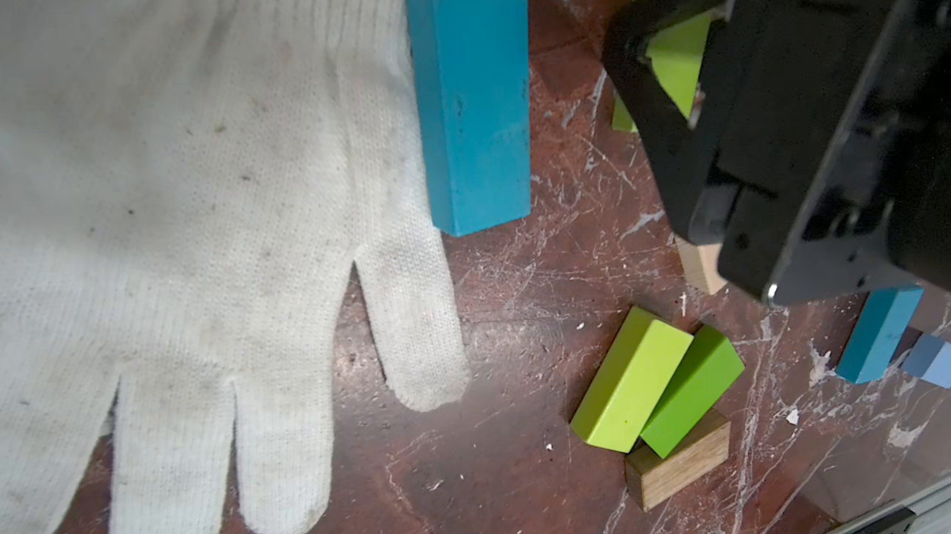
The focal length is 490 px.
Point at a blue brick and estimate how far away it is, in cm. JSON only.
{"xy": [938, 361], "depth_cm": 35.2}
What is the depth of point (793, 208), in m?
0.084
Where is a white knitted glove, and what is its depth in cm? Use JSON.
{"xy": [158, 163], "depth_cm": 11.8}
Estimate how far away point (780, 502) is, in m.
0.370
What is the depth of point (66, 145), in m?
0.106
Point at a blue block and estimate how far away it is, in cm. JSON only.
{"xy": [465, 14], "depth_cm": 12.4}
